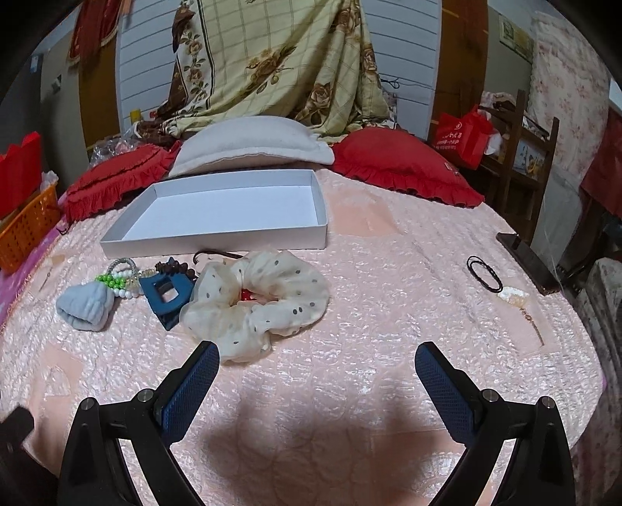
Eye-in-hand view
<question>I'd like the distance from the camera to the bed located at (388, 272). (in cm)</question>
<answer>26.8 cm.</answer>
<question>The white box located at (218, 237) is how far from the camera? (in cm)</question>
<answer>26.5 cm.</answer>
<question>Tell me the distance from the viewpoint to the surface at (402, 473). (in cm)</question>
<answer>11.6 cm.</answer>
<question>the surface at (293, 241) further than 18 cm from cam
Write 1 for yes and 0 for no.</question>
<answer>1</answer>
